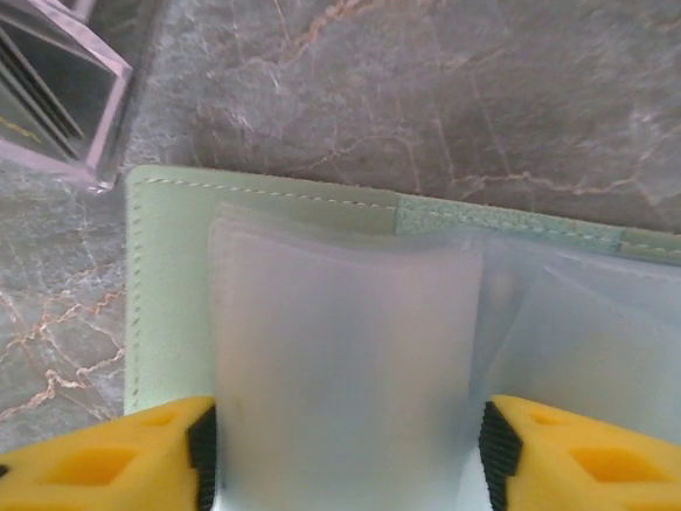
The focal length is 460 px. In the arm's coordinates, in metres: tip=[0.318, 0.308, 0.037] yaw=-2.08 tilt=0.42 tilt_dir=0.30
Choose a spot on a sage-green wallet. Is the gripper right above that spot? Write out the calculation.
Sage-green wallet: at (173, 201)
Spot straight below the gripper: (356, 408)
Gap right in the image ≈ -0.050 m
Gap up in the image ≈ 0.042 m
Image right, in the arm's axes = (cos(yaw), sin(yaw)) = (cos(-2.08), sin(-2.08)) = (-0.487, -0.873)
Image up, in the arm's axes = (-sin(yaw), cos(yaw)) = (0.873, -0.487)
Move = gap right × image right + gap up × image up = -0.050 × (-0.487, -0.873) + 0.042 × (0.873, -0.487) = (0.061, 0.023) m
Target = tip + move = (0.318, 0.308) + (0.061, 0.023) = (0.379, 0.331) m
Distance to move = √(0.061² + 0.023²) = 0.065 m
Lined up (within 0.02 m)? 0.065 ≥ 0.02, so no
